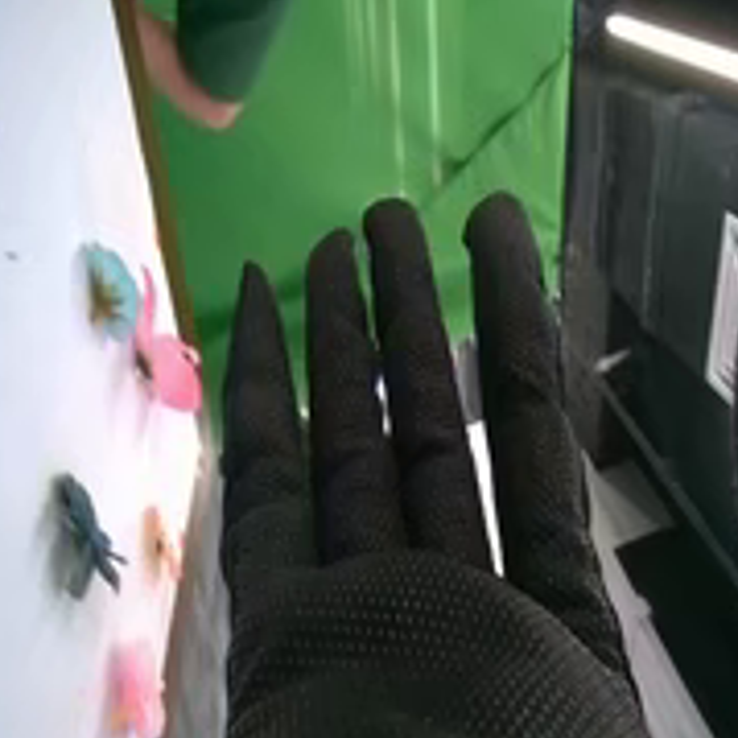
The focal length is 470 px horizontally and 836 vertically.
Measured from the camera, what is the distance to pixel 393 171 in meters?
1.59

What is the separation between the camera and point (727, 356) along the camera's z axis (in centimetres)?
209.1

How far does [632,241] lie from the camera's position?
2587 millimetres

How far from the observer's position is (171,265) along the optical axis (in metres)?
0.50

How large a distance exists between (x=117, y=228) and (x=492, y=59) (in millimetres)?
1391

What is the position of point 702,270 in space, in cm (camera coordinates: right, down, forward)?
(164.7, -27.3, 215.5)

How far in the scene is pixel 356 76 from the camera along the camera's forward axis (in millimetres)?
1489

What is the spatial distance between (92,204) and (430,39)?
131.3 centimetres

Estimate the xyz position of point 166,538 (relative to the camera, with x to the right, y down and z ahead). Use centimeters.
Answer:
(-16.5, 7.8, 39.7)

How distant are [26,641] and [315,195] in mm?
1390

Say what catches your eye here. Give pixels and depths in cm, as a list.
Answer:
- white sheet [2, 303]: 24.6 cm
- pink flower [166, 369]: 38.8 cm
- teal flower [109, 290]: 32.9 cm
- dark blue flower [84, 533]: 27.8 cm

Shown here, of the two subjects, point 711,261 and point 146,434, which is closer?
point 146,434

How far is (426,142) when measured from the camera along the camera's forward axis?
5.153 feet

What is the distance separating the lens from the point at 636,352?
2853 mm

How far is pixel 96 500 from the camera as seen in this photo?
312 mm

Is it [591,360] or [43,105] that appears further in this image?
[591,360]

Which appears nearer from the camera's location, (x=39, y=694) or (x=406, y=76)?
(x=39, y=694)

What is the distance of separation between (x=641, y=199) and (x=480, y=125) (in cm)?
146.3
